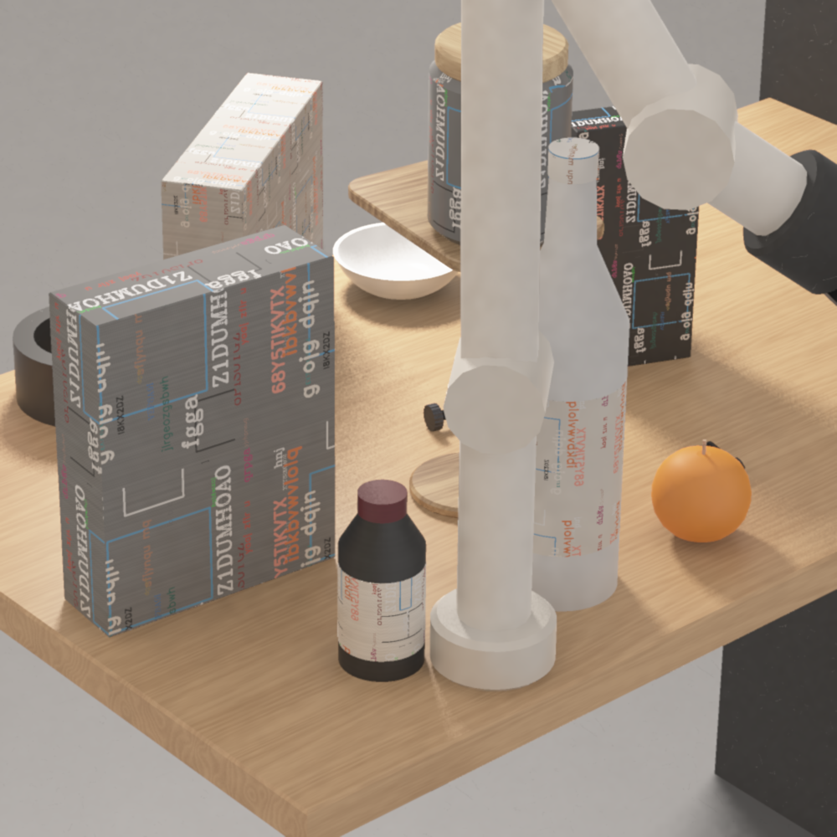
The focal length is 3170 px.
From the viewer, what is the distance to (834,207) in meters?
1.709

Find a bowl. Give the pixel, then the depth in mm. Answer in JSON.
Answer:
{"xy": [389, 264], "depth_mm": 2418}

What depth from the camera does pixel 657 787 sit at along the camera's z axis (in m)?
3.054

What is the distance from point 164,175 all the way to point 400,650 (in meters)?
2.452

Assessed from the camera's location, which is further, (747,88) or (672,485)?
(747,88)

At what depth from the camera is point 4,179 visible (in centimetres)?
427.9

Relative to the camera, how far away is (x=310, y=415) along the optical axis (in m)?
1.985

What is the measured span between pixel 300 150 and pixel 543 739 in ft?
3.341

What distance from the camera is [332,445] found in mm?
2006

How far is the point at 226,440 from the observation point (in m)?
1.952

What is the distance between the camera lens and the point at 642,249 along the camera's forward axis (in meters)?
2.241

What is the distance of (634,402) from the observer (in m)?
2.238

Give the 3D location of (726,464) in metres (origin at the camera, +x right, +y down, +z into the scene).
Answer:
(0.199, 0.029, 2.045)

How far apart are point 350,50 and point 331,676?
2.858 meters

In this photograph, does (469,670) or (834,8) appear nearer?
(469,670)

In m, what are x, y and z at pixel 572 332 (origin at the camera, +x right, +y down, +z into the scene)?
(0.093, -0.052, 1.903)

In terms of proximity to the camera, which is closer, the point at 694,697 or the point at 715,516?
the point at 715,516

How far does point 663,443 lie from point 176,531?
0.396 meters
